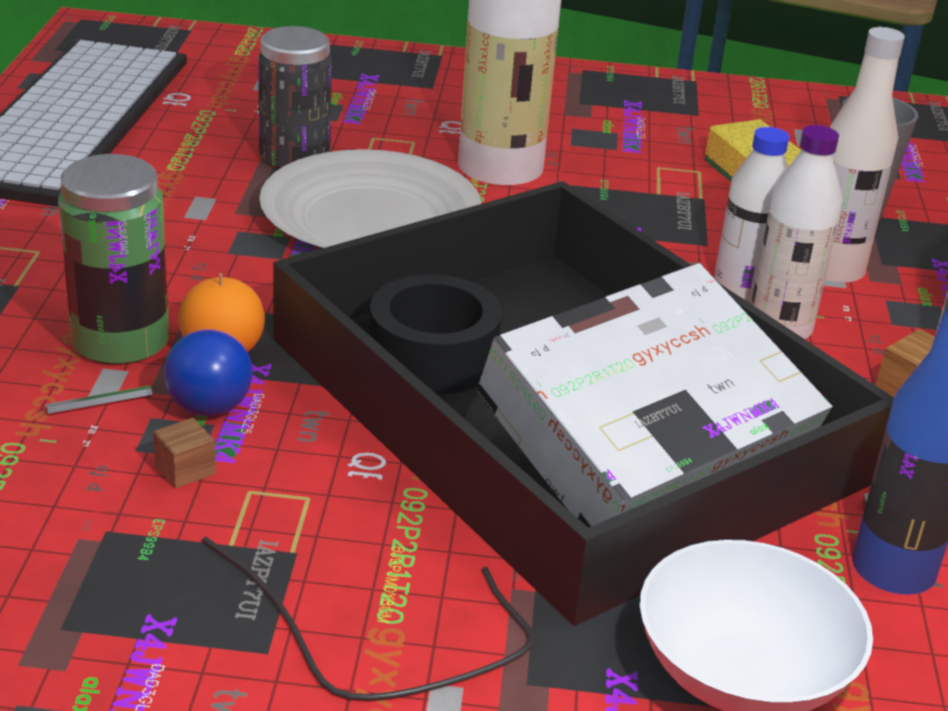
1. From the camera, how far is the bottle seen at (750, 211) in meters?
1.3 m.
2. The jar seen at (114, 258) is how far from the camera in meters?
1.2 m.
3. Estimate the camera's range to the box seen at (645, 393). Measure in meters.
1.1 m.
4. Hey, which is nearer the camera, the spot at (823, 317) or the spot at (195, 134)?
The spot at (823, 317).
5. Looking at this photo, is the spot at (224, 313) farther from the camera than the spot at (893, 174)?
No.
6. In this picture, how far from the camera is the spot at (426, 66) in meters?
1.8 m.
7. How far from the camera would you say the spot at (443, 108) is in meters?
1.7 m.
